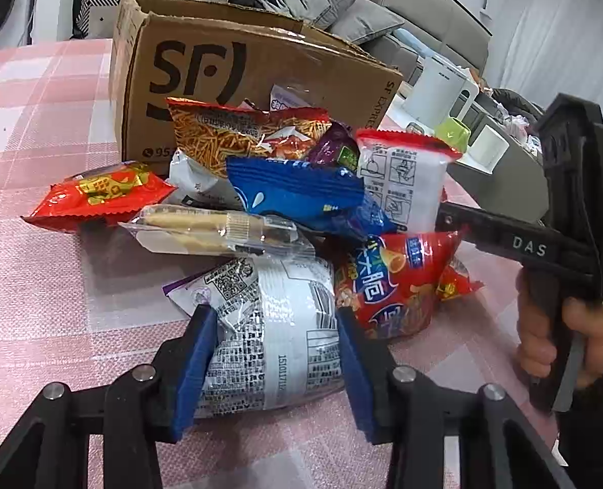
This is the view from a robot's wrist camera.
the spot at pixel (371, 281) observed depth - 16.0cm
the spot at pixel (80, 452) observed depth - 5.2cm
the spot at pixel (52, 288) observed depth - 14.2cm
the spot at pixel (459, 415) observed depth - 6.7cm
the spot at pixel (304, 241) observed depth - 14.7cm
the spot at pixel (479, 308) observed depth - 27.5cm
